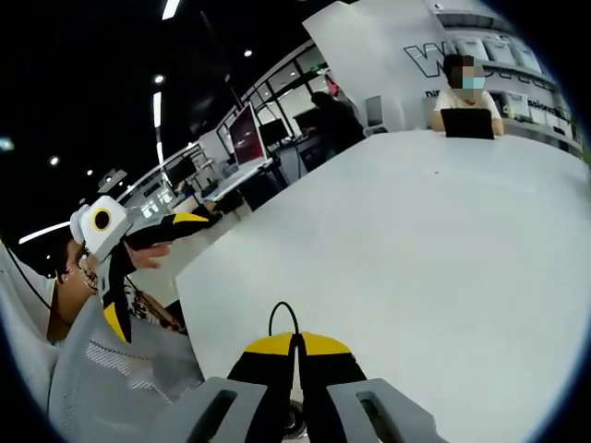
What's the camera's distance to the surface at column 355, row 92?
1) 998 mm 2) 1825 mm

2) 1825 mm

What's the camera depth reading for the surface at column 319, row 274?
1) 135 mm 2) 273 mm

2) 273 mm

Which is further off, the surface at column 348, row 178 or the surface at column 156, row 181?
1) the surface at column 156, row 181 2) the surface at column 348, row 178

1) the surface at column 156, row 181

